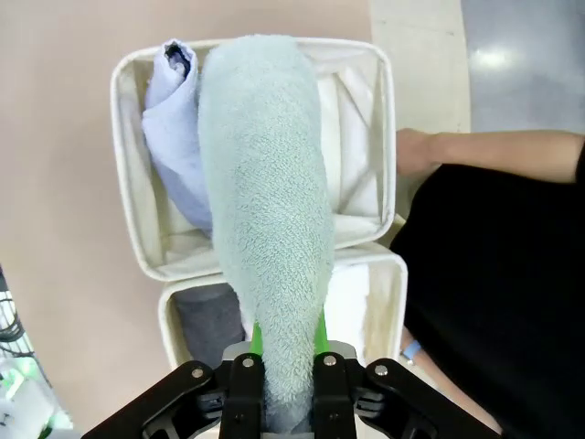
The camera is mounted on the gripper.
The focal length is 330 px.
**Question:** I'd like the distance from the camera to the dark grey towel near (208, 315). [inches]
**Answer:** 14.9 in

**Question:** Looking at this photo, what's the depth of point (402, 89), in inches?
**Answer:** 53.7 in

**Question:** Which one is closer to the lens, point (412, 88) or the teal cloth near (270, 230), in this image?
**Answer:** The teal cloth near (270, 230)

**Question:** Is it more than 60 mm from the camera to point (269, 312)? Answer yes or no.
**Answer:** Yes

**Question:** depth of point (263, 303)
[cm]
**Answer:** 11.5 cm

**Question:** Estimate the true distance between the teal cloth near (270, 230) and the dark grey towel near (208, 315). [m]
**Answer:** 0.289 m

